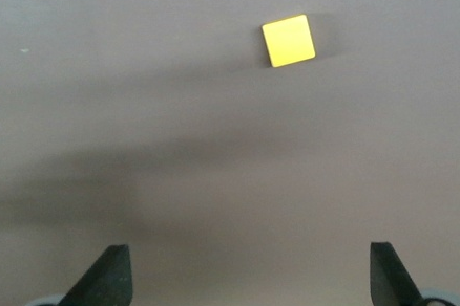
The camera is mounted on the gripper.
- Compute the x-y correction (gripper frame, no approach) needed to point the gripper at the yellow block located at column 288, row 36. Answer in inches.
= right 1.0, up 4.0
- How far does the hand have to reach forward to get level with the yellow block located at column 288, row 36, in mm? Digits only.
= 305
